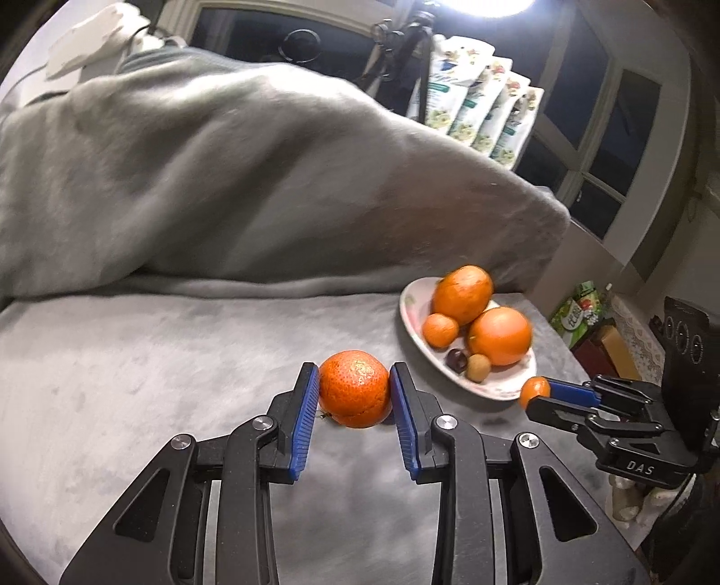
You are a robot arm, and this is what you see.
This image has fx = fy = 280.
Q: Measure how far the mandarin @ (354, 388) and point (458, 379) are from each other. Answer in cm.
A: Approximately 13.9 centimeters
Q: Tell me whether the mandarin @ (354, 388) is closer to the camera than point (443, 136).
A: Yes
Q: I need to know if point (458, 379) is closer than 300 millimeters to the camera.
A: Yes
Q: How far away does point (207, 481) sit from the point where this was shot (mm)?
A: Approximately 63 millimeters
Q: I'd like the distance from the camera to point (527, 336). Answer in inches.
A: Approximately 9.9 inches
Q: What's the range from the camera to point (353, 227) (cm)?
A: Approximately 25.3 centimeters
